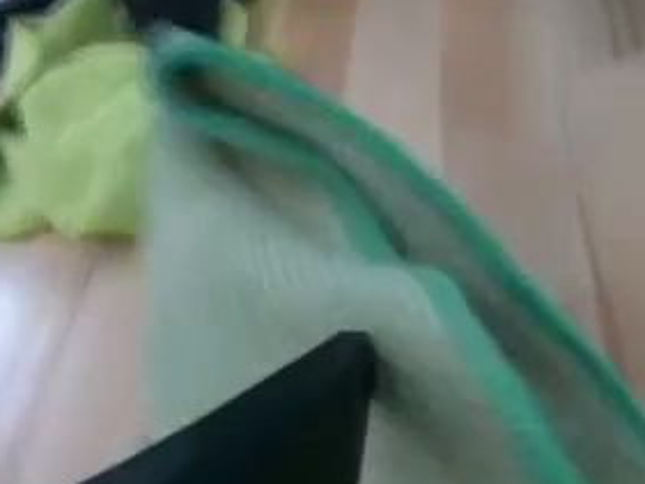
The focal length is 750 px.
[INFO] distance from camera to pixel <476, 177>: 24.0 centimeters.
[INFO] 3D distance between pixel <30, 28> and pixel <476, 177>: 29.3 centimeters.
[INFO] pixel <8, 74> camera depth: 42.0 centimeters.
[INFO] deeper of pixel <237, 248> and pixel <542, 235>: Pixel <542, 235>.
